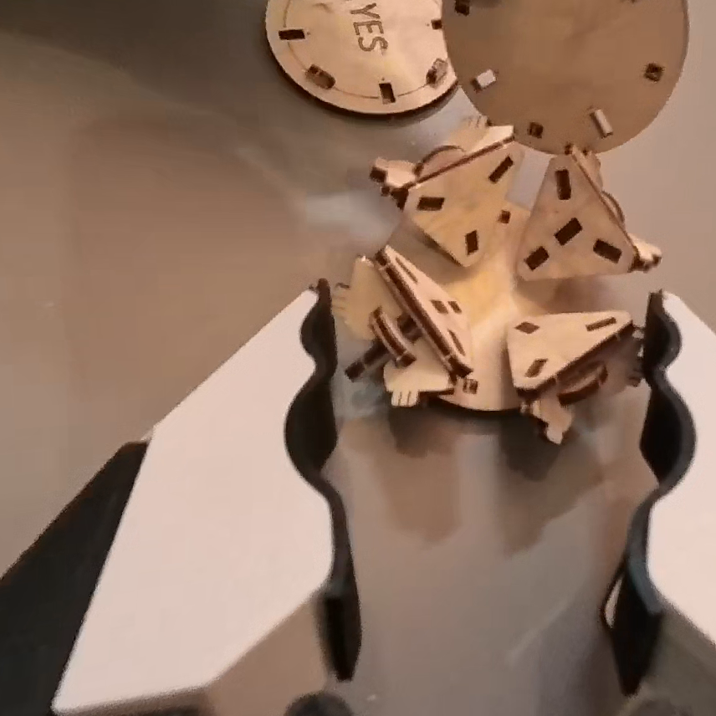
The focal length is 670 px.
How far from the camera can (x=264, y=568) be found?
7.7 cm

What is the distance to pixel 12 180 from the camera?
0.555ft

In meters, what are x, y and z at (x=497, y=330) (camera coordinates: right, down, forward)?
(0.033, -0.006, 0.150)

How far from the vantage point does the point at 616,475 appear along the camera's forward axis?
150 millimetres

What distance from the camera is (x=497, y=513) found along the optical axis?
0.484 feet

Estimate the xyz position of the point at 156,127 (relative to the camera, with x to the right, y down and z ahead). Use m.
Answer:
(-0.045, -0.056, 0.175)

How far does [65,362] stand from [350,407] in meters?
0.059

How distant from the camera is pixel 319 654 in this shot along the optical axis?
2.91 inches

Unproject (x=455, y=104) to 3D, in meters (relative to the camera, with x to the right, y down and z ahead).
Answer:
(0.028, -0.069, 0.179)

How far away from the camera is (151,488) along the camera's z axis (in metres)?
0.090

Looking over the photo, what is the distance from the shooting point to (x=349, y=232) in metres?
0.167

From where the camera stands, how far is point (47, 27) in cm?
18.2

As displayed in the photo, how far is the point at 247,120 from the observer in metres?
0.176
